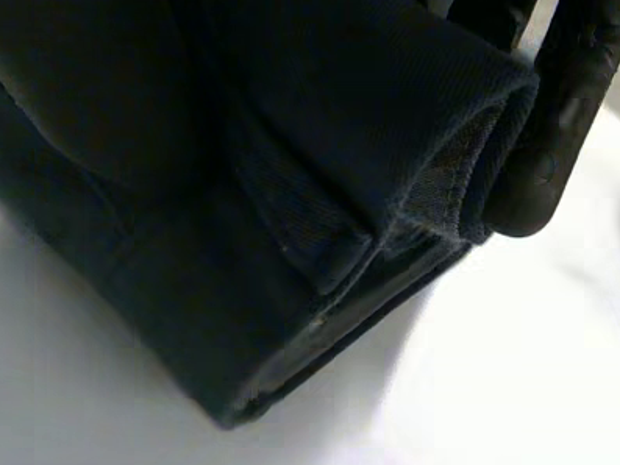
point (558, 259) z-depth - 11.1 in
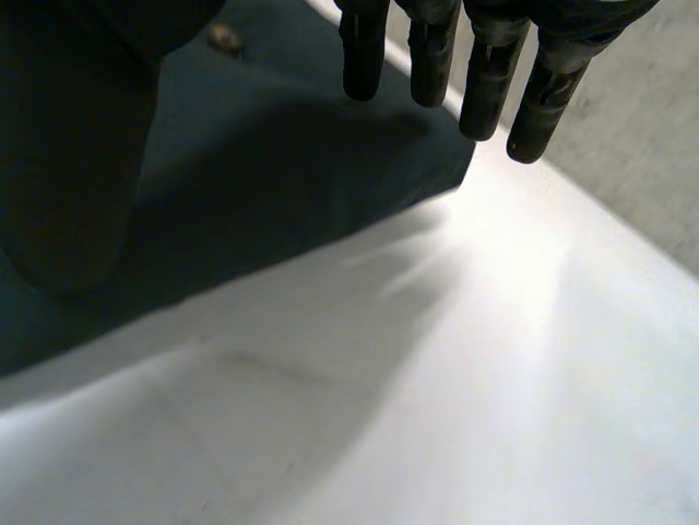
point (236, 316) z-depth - 6.4 in
